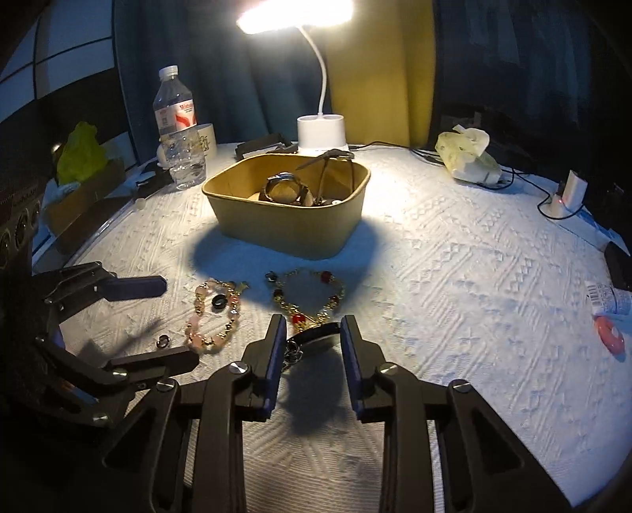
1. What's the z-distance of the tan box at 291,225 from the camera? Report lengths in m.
0.192m.
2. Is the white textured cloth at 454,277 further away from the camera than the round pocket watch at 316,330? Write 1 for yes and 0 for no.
1
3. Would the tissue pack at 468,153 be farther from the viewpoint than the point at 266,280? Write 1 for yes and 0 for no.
1
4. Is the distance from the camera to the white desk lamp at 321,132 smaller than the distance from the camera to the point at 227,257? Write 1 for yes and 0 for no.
0
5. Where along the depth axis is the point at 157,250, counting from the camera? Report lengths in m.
0.245m.
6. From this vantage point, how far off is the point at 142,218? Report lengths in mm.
309mm.
